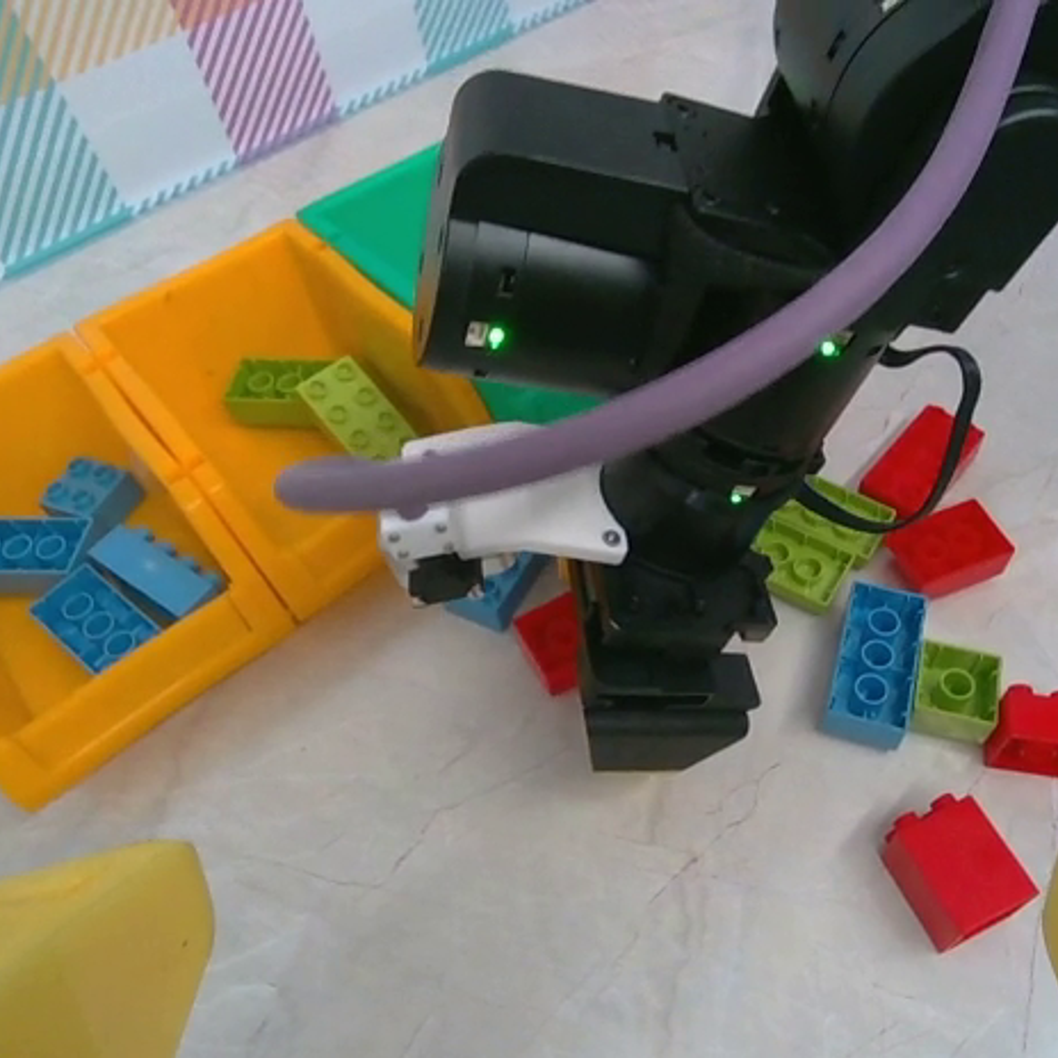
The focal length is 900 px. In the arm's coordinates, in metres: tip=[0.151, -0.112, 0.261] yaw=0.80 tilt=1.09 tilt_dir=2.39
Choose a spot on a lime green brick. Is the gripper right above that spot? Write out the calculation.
Lime green brick: at (345, 400)
Going straight down, the gripper lands: below the image
Error right in the image ≈ -0.143 m
Error up in the image ≈ 0.292 m
Image right, in the arm's axes = (cos(yaw), sin(yaw)) = (cos(0.80), sin(0.80)) = (0.697, 0.717)
Image up, in the arm's axes = (-sin(yaw), cos(yaw)) = (-0.717, 0.697)
Move = error right × image right + error up × image up = -0.143 × (0.697, 0.717) + 0.292 × (-0.717, 0.697) = (-0.309, 0.101) m
New position = tip + move = (0.151, -0.112) + (-0.309, 0.101) = (-0.158, -0.011) m
Distance to move = √((-0.309)² + 0.101²) = 0.325 m
Lined up (within 0.02 m)? 0.325 ≥ 0.02, so no
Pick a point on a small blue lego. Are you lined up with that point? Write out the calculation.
Small blue lego: at (1, 557)
Going straight down, the gripper lands: below the image
Error right in the image ≈ -0.298 m
Error up in the image ≈ 0.217 m
Image right, in the arm's axes = (cos(yaw), sin(yaw)) = (cos(0.80), sin(0.80)) = (0.697, 0.717)
Image up, in the arm's axes = (-sin(yaw), cos(yaw)) = (-0.717, 0.697)
Move = error right × image right + error up × image up = -0.298 × (0.697, 0.717) + 0.217 × (-0.717, 0.697) = (-0.363, -0.062) m
New position = tip + move = (0.151, -0.112) + (-0.363, -0.062) = (-0.212, -0.174) m
Distance to move = √((-0.363)² + (-0.062)²) = 0.368 m
Lined up (within 0.02 m)? 0.368 ≥ 0.02, so no
